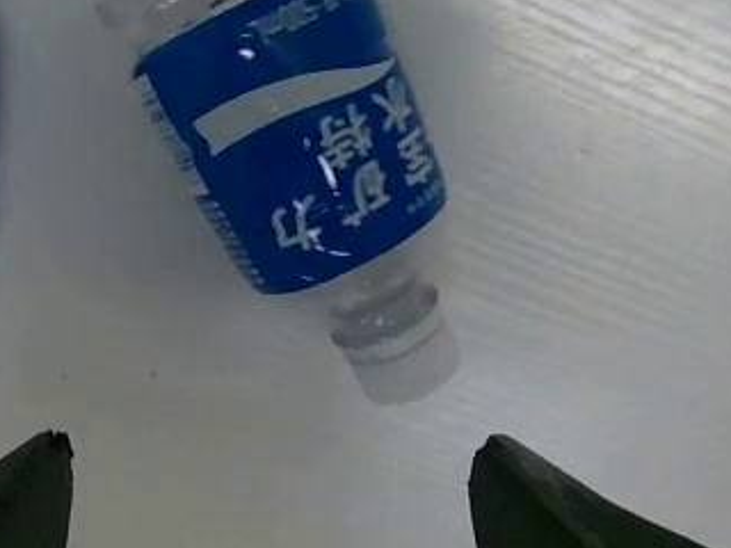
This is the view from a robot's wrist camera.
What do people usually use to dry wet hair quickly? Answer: A hair dryer.
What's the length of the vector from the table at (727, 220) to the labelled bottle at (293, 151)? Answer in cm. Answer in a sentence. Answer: The segment joining the table at (727, 220) and the labelled bottle at (293, 151) has a length of 13.9 centimeters.
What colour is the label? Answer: The label is blue with white markings.
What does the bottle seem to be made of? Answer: It seems to be made of clear plastic.
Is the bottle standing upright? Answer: No, it's lying down.
